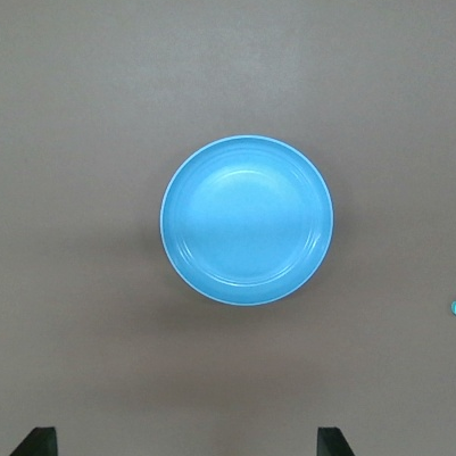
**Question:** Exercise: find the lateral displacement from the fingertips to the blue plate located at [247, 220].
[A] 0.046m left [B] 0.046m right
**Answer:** B

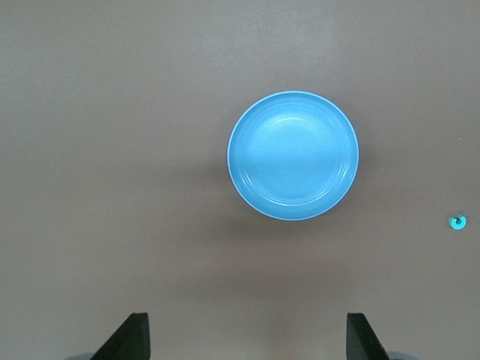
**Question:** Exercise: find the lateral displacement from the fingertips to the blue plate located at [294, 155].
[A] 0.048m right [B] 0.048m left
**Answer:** A

